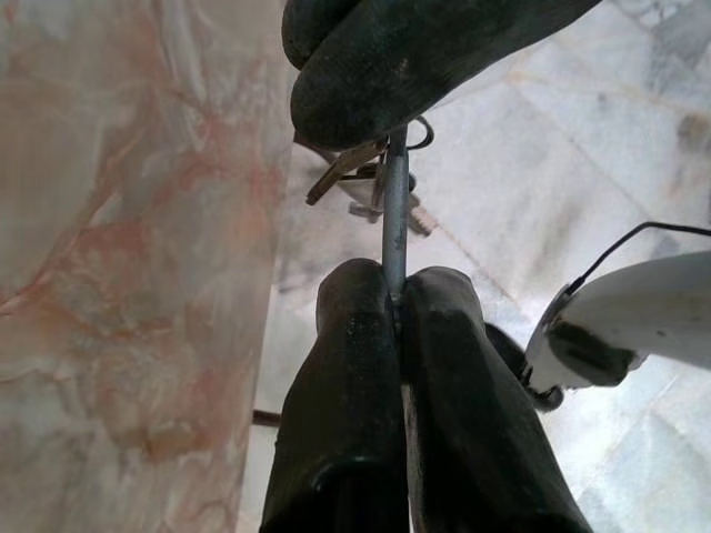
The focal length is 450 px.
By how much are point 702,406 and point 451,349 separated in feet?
3.10

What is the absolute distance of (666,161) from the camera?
2.849ft

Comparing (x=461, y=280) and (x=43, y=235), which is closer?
(x=461, y=280)

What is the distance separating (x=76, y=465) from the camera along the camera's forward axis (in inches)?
9.68

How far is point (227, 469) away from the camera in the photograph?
487mm

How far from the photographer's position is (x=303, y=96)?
0.286ft

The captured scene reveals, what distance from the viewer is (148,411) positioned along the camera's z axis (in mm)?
314

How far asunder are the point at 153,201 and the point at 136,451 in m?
0.17

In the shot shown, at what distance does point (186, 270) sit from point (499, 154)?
69.6cm

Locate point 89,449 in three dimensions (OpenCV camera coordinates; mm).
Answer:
(-153, 104, 256)

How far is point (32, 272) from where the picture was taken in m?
0.21

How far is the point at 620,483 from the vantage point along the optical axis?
2.433 feet

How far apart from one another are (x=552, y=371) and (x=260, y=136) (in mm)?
438

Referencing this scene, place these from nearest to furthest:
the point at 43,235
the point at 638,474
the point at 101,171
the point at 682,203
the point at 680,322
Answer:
the point at 43,235
the point at 101,171
the point at 680,322
the point at 638,474
the point at 682,203

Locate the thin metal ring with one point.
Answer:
(430, 137)

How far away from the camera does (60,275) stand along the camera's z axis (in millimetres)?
223

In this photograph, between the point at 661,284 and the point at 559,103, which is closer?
the point at 661,284

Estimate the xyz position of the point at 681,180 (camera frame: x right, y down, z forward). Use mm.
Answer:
(632, -169, 860)
